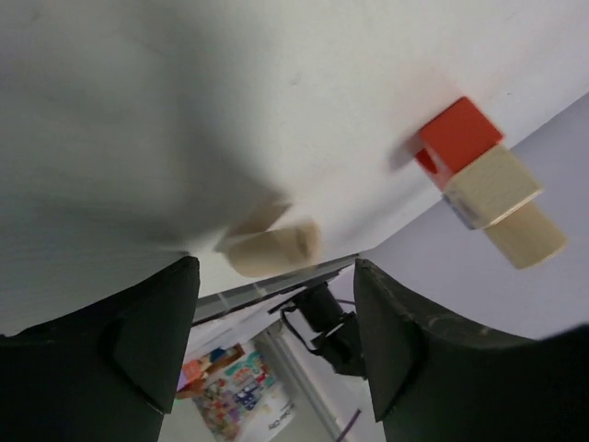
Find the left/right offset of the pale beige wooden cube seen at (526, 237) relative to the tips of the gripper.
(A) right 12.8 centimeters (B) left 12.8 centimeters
A
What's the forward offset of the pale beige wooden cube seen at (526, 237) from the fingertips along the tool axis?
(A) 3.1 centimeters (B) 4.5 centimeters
A
